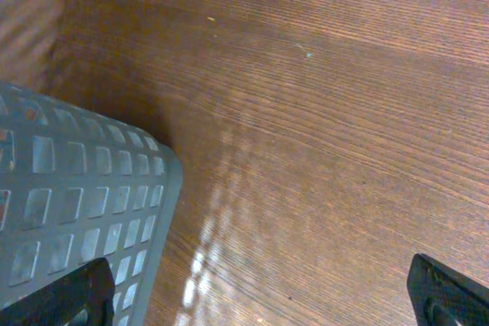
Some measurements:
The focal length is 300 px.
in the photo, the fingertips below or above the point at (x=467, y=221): below
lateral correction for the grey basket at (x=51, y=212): left
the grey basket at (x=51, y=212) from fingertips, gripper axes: 13.4 cm to the left, 3.7 cm down, 8.6 cm forward
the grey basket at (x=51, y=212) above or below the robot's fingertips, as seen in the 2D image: above
